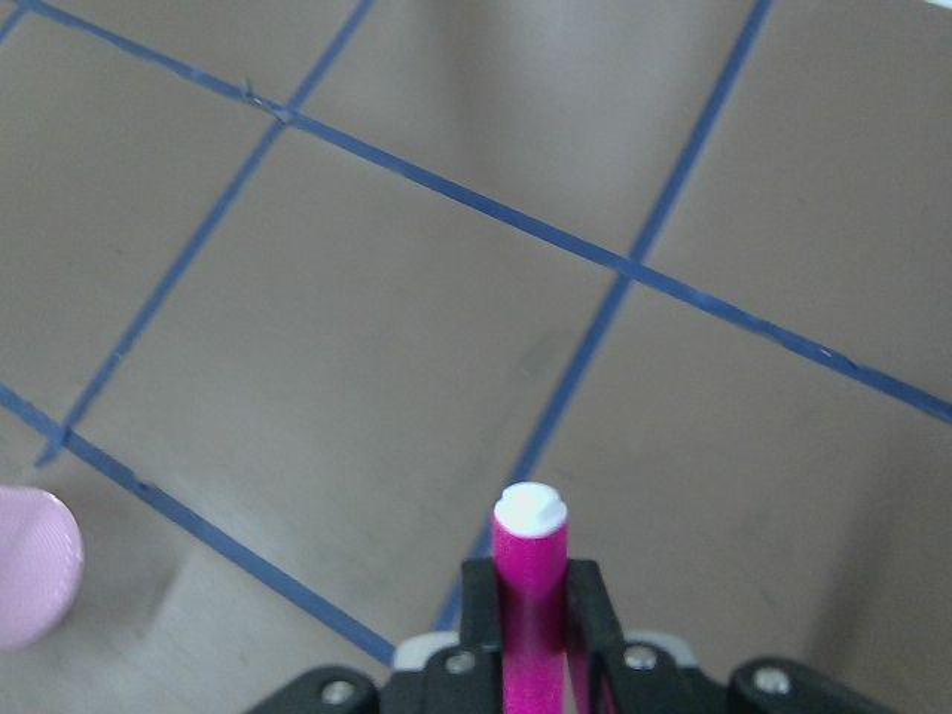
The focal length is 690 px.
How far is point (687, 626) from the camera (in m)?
0.325
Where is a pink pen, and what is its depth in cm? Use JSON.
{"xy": [530, 513], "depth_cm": 14.3}
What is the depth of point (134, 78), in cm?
47.2
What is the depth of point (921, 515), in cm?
32.6
